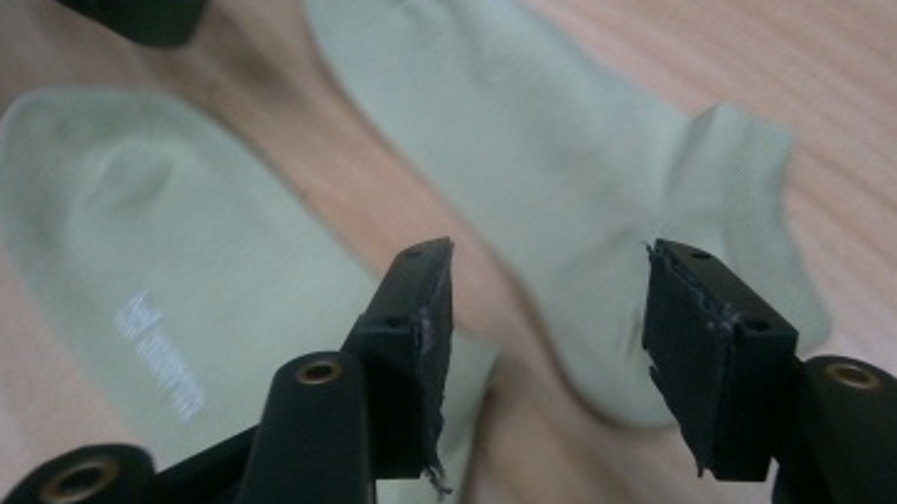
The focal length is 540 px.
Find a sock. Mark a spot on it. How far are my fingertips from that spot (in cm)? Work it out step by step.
Where the fingertips would meet: at (540, 291), depth ~ 11.2 cm
Sock: at (192, 281), depth ~ 16.4 cm
Forward = object depth - fingertip depth = 16.4 - 11.2 = 5.2 cm
Right of the fingertips ~ -10.3 cm
Down from the fingertips ~ 0.0 cm
Total distance = sqrt(forward**2 + right**2 + down**2) = sqrt(5.2**2 + (-10.3)**2 + 0.0**2) = 11.5 cm
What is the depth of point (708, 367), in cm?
7.7
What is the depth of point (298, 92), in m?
0.187
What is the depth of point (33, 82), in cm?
19.6
